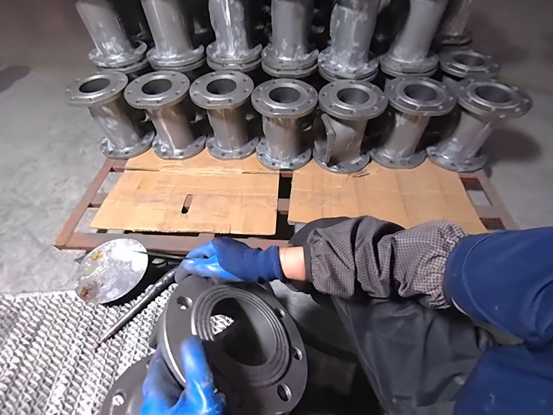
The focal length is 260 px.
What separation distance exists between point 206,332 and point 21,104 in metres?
2.056

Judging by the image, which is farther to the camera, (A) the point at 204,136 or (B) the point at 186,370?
(A) the point at 204,136

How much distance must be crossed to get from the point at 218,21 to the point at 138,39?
416 millimetres

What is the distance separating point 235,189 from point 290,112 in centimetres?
32.5

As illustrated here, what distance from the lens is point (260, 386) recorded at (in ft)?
0.992

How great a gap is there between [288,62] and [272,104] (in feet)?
0.801

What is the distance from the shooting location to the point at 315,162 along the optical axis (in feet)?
3.323

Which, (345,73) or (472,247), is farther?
(345,73)

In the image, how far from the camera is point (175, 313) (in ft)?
1.042

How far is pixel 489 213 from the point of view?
0.877 meters

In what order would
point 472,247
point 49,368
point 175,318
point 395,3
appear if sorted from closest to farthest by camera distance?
point 472,247 → point 175,318 → point 49,368 → point 395,3

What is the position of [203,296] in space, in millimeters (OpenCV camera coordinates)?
(-102, 123, 361)

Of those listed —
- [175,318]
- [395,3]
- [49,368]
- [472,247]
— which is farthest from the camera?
[395,3]

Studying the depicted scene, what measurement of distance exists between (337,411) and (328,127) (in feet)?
2.574

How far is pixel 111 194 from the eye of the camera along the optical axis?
0.934 m

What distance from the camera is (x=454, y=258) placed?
273 mm

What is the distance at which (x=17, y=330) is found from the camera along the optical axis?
1.966 ft

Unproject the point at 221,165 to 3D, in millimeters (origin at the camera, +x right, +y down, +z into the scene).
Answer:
(-214, -163, 1004)

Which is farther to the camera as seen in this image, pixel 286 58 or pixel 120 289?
pixel 286 58

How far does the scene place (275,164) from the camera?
986mm

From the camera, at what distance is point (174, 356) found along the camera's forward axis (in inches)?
10.90

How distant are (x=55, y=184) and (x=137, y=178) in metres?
0.471

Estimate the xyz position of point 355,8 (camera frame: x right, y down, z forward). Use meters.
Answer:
(0.238, -0.597, 0.782)
